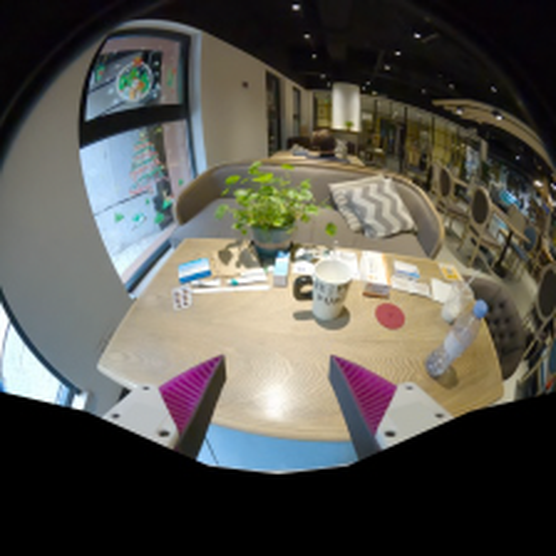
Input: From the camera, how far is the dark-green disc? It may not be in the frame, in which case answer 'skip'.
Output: skip
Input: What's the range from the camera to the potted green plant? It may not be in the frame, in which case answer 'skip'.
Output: Maybe 23.6 in.
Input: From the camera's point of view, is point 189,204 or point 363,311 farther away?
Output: Farther: point 189,204
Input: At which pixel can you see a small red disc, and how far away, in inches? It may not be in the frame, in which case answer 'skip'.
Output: 390,316, 20.7 in
